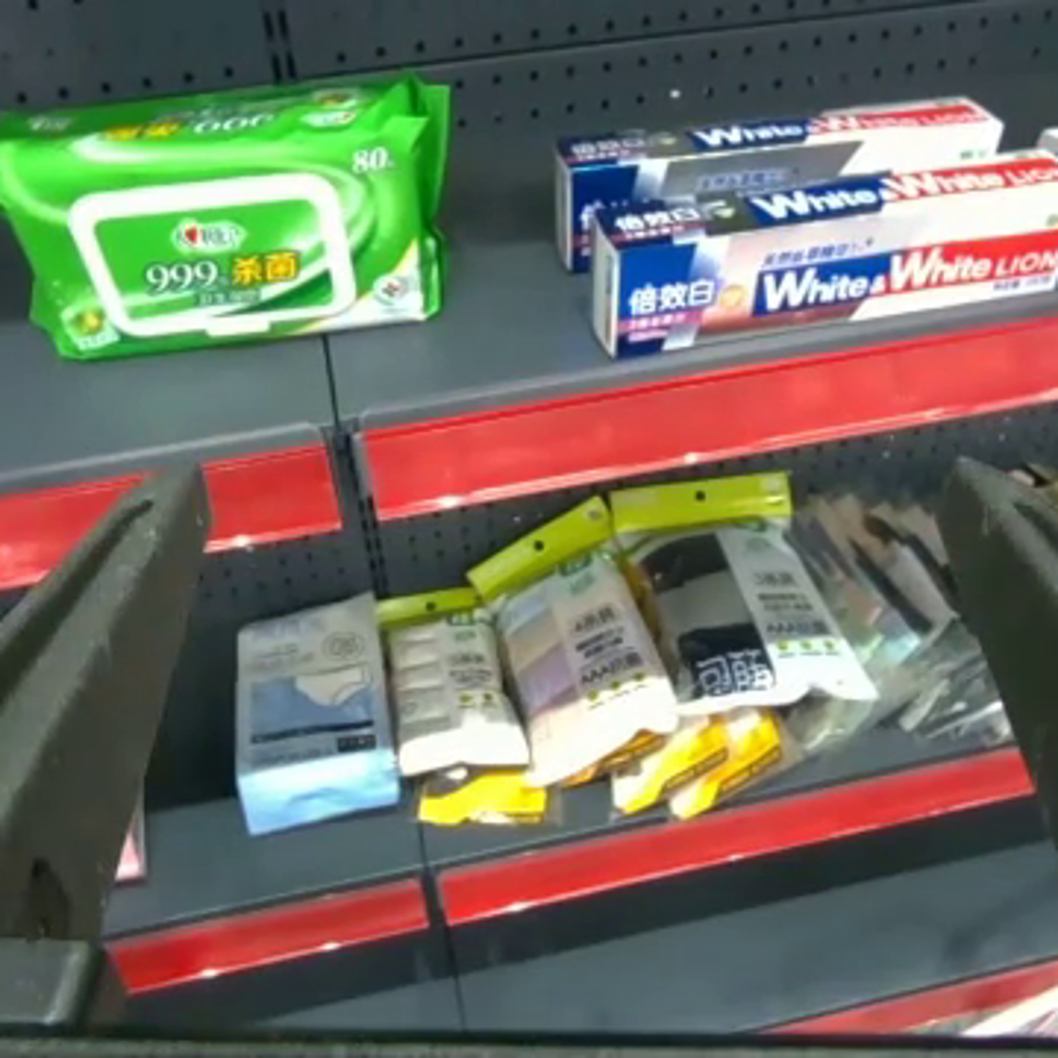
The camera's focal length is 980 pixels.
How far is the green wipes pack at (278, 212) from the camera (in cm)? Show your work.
Real size ≈ 18.2 cm
Edges: (20, 240), (435, 196)
Size in pixels = √((435 - 20)² + (240 - 196)²) = 417 px
Distance from the camera = focal length × real size / size in pixels = 980 × 18.2 / 417 = 42.8 cm
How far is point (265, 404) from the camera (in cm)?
43.7
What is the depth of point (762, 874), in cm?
99.4
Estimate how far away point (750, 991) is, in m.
0.969
